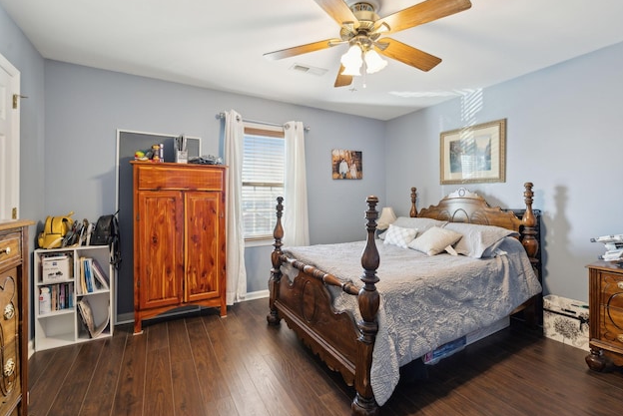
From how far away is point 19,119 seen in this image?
2248mm

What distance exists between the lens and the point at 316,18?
7.01 feet

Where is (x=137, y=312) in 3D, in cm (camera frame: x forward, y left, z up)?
(278, 166, -100)

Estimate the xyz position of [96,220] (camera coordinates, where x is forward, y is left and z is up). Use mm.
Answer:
(2938, 2172, -130)

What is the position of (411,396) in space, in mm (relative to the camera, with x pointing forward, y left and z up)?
(1930, -663, -1247)

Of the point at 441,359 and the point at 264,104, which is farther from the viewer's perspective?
the point at 264,104

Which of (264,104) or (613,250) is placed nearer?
(613,250)

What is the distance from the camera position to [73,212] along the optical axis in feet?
9.16

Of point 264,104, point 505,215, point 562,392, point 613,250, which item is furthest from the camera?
point 264,104

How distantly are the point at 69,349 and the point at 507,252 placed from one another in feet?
13.2

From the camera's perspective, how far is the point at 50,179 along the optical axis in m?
2.78

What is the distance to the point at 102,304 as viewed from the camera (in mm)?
2868

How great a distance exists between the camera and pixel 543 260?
2983mm

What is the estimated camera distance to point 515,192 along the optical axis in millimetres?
3209

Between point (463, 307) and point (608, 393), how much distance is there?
100cm

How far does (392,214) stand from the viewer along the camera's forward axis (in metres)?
4.36

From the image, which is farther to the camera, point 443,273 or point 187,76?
point 187,76

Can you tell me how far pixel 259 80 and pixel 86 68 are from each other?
1706 millimetres

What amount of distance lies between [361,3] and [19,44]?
2.63 metres

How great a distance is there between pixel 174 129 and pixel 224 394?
2.72 m

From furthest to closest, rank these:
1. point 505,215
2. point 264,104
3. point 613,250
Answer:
point 264,104, point 505,215, point 613,250

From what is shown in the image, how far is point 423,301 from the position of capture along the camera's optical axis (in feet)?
6.41

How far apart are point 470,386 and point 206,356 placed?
201 centimetres
